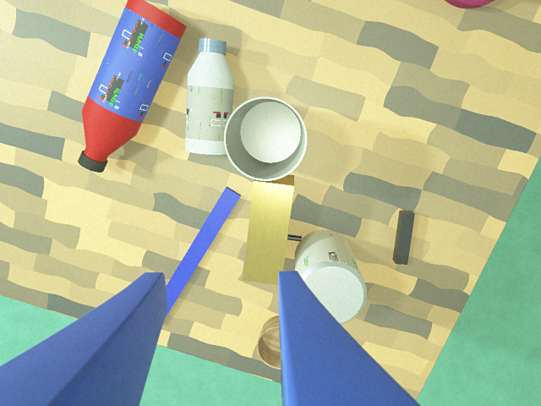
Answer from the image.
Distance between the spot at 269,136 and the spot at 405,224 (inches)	7.8 in
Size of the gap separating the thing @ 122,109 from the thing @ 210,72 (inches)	0.7 in
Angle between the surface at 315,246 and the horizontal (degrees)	90°
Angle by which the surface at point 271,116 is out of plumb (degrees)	90°
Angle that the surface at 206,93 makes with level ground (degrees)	3°
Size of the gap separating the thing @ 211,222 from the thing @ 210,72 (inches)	1.8 in
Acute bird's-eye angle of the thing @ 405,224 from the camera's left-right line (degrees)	87°
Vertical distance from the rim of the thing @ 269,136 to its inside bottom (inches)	3.8 in
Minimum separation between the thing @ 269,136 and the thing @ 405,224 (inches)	5.9 in
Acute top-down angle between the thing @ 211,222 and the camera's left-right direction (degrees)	58°
